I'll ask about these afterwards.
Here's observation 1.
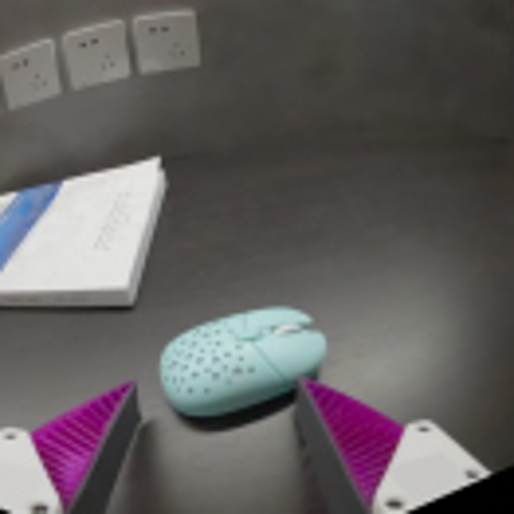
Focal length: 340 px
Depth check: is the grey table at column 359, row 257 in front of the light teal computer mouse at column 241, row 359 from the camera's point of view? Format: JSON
{"value": false}

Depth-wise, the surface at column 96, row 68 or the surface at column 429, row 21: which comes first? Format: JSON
{"value": "surface at column 96, row 68"}

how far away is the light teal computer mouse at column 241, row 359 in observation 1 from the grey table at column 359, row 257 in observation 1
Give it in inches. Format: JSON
{"value_in": 6.7}

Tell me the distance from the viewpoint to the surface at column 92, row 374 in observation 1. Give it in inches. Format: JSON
{"value_in": 8.2}

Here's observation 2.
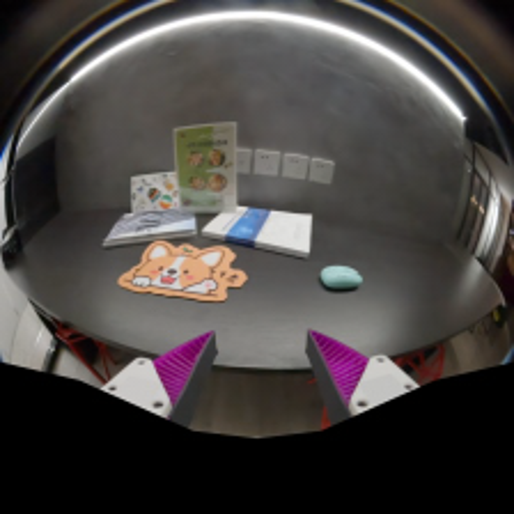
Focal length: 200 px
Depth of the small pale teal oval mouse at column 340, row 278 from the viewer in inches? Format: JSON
{"value_in": 16.2}

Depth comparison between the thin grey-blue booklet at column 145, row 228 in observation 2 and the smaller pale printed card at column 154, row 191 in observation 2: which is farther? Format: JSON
{"value": "smaller pale printed card"}

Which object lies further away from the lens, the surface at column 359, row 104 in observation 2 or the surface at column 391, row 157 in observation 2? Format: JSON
{"value": "surface at column 391, row 157 in observation 2"}

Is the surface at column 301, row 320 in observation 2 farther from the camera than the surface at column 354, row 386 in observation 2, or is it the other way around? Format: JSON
{"value": "surface at column 301, row 320 in observation 2"}

